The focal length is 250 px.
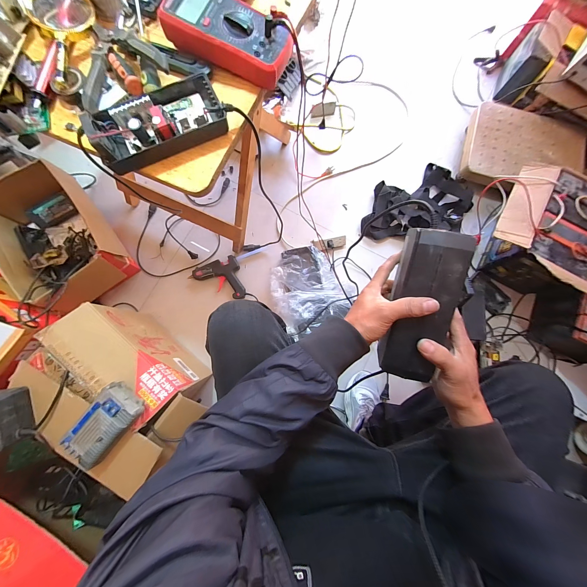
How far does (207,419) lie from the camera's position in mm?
291

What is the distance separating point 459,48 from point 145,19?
129.7 cm

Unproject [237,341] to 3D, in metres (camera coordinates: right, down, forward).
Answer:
(-0.081, 0.069, 0.358)

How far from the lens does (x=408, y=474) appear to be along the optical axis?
1.229 ft

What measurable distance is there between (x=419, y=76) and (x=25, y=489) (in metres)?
1.936

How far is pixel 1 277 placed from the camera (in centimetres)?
70.6

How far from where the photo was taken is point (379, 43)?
3.727 feet

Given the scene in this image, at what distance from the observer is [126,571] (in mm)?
162

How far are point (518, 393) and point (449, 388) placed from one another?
179 millimetres

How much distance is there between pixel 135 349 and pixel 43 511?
50.4cm

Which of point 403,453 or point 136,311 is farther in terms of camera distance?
point 136,311

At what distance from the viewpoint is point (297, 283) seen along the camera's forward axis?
81.4 centimetres

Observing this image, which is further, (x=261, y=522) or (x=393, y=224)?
(x=393, y=224)

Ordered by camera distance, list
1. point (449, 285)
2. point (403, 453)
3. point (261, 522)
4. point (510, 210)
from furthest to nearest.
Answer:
point (510, 210) → point (403, 453) → point (449, 285) → point (261, 522)

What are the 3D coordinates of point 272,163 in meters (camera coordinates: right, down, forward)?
(-0.081, -0.511, 0.969)

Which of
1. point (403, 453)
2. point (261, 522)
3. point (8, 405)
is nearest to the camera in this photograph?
point (261, 522)

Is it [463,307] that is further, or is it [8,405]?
[463,307]

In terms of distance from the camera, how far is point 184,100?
36.2cm

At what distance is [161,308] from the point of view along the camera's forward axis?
892 millimetres

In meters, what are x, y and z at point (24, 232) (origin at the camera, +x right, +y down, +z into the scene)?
(-0.902, -0.206, 0.829)

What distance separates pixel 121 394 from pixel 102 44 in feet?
1.968

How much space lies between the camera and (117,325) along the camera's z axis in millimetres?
602

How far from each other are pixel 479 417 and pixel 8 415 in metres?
0.829
